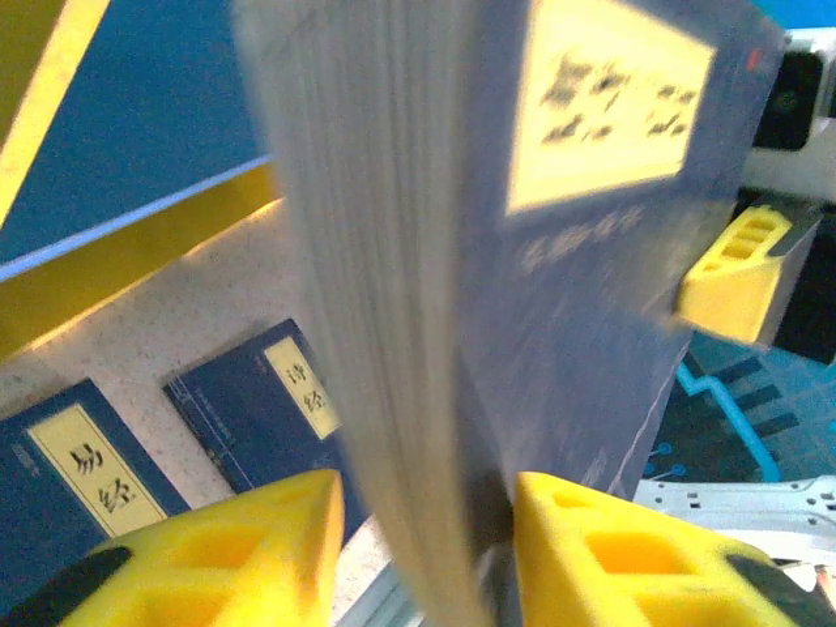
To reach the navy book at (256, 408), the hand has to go left.
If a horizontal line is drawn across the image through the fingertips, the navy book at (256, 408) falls above it.
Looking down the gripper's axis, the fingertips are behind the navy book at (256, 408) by 26.1 centimetres.
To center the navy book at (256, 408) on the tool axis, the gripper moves 13.7 centimetres to the left and 18.3 centimetres down.
